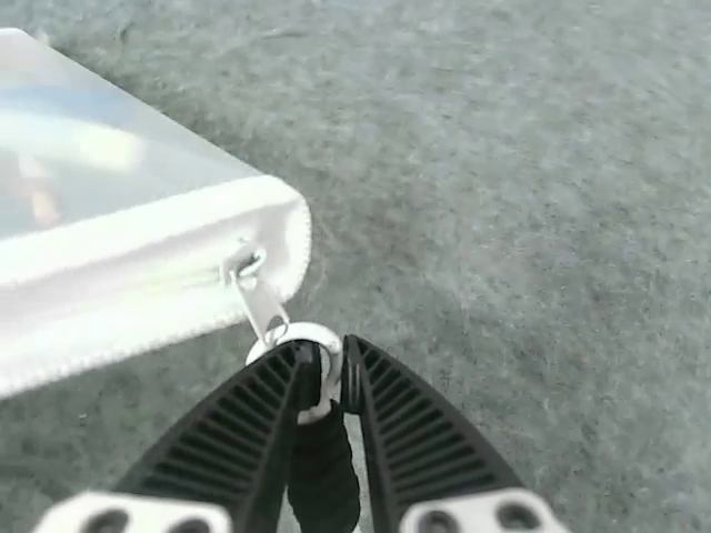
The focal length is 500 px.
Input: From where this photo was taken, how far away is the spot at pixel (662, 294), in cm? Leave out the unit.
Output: 23.8
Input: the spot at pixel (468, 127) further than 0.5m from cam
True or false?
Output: False.
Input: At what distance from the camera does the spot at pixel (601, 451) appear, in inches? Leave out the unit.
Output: 8.1
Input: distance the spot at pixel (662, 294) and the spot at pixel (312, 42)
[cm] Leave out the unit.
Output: 22.2
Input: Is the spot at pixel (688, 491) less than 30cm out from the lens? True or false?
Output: True.
